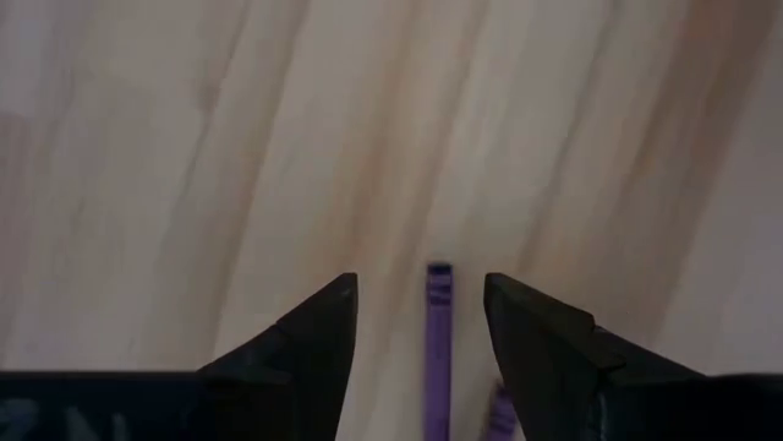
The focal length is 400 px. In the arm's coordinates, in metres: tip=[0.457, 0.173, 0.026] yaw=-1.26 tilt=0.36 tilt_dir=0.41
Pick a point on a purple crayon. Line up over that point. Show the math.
Purple crayon: at (437, 337)
Spot straight below the gripper: (428, 285)
Gap right in the picture ≈ 0.003 m
Gap up in the picture ≈ -0.017 m
Picture right, in the arm's axes = (cos(yaw), sin(yaw)) = (cos(-1.26), sin(-1.26)) = (0.306, -0.952)
Picture up, in the arm's axes = (-sin(yaw), cos(yaw)) = (0.952, 0.306)
Move = gap right × picture right + gap up × picture up = 0.003 × (0.306, -0.952) + (-0.017) × (0.952, 0.306) = (-0.015, -0.008) m
Goal = tip + move = (0.457, 0.173) + (-0.015, -0.008) = (0.442, 0.165) m
Length of the move = √((-0.015)² + (-0.008)²) = 0.017 m
Lined up already (within 0.02 m)? 0.017 < 0.02, so yes
